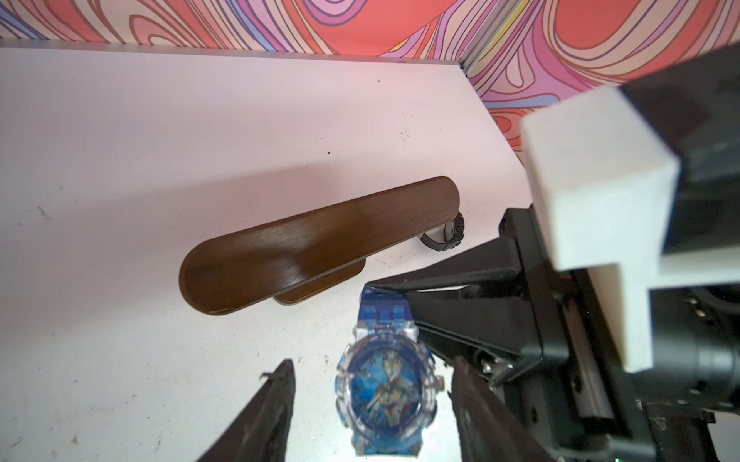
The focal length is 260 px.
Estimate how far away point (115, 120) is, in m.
0.31
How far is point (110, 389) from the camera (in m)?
0.23
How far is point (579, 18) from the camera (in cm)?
54.2
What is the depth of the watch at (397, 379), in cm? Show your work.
Actual span: about 3.7 cm
Edge pixels: (339, 361), (437, 392)
Span in the image = sqrt((437 - 339)^2 + (392 - 361)^2) = 103 px
Distance from the camera = focal length * actual span / span in the image = 260 * 3.7 / 103 = 9.3 cm
